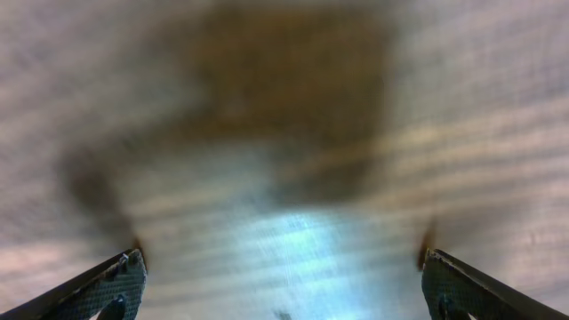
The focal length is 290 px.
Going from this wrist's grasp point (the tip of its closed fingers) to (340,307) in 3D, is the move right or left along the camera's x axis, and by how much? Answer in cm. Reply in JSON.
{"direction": "right", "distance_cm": 2.2}

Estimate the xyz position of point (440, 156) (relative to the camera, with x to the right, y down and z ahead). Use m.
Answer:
(0.046, -0.001, 0.084)

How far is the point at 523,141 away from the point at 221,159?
0.285ft

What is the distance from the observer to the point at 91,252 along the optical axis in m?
0.10

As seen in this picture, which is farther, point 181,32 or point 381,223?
point 381,223

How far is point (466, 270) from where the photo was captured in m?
0.07

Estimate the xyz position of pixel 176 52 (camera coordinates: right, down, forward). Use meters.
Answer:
(-0.026, -0.026, 0.071)

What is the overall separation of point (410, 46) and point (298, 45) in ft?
0.09

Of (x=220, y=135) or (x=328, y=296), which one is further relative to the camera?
(x=328, y=296)

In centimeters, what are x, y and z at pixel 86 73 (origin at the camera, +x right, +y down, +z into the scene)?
(-5.0, -2.2, 7.3)

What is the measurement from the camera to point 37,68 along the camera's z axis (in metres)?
0.07

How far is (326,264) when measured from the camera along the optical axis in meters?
0.10

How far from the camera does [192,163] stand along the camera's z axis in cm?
8.4

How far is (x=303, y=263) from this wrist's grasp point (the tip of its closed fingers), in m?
0.009

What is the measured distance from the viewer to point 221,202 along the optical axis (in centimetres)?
8.9

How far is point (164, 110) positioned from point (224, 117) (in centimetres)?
1.6

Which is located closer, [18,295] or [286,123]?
[286,123]

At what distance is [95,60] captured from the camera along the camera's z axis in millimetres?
72

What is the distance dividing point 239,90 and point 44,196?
0.227 feet

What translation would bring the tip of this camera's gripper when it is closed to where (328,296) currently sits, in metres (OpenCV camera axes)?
(0.017, 0.016, 0.011)

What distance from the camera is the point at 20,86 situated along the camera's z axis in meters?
0.07

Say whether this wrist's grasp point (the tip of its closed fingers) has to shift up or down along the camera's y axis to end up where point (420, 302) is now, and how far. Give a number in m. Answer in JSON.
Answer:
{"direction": "down", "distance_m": 0.020}

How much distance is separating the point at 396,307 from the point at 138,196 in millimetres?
101

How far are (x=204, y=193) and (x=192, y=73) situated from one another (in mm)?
35

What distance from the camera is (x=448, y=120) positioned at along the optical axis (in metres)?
0.08
